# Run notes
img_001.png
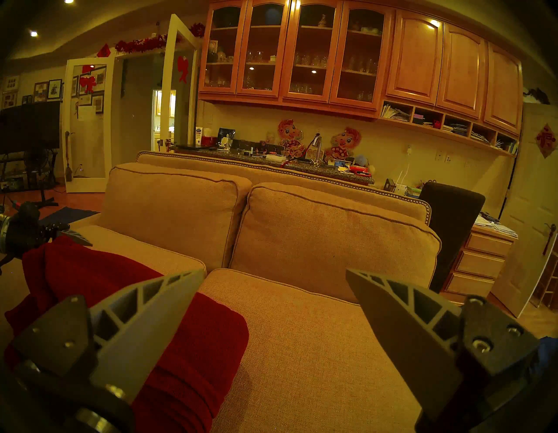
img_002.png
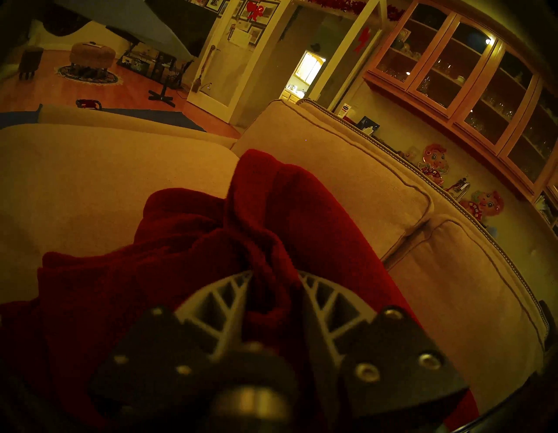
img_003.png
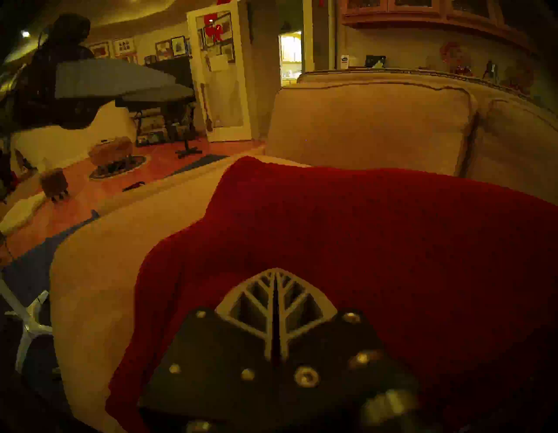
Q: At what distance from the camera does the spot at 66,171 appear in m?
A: approx. 3.18 meters
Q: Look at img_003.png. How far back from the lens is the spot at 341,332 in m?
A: approx. 0.07 meters
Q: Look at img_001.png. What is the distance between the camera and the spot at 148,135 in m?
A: approx. 3.52 meters
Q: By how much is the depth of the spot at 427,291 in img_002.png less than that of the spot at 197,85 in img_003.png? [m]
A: 2.76 meters
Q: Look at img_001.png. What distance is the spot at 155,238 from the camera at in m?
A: approx. 0.71 meters
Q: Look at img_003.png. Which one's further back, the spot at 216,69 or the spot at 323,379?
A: the spot at 216,69
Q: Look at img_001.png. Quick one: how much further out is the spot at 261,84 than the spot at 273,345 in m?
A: approx. 1.46 meters
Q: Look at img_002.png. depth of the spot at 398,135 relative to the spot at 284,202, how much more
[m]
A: approx. 1.74 meters
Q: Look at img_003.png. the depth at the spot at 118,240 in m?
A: approx. 0.36 meters
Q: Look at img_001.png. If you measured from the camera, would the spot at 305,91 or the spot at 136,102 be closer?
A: the spot at 305,91
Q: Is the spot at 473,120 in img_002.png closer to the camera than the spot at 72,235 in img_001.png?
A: no
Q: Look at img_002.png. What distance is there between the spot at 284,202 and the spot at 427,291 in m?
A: approx. 0.49 meters
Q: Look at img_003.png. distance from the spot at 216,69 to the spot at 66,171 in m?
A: approx. 3.24 meters
